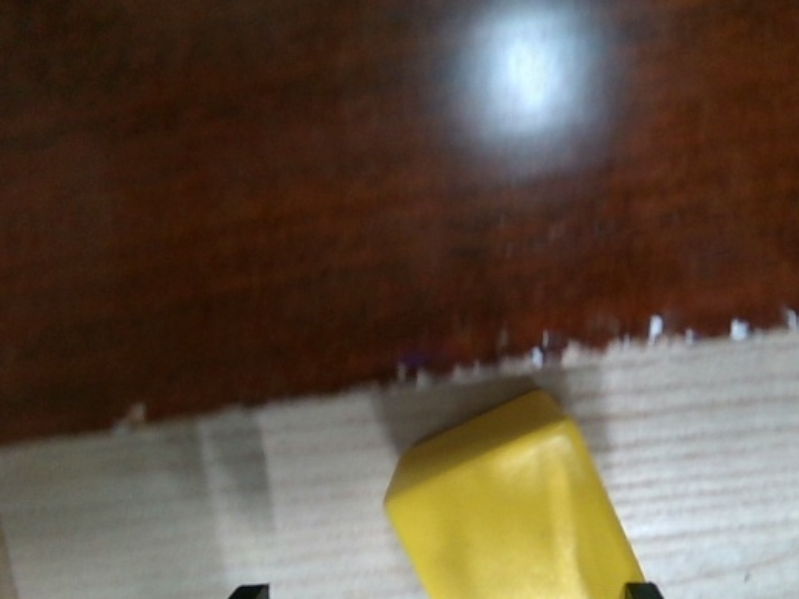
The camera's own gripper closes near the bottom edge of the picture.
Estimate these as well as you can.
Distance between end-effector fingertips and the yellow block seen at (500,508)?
0.038m
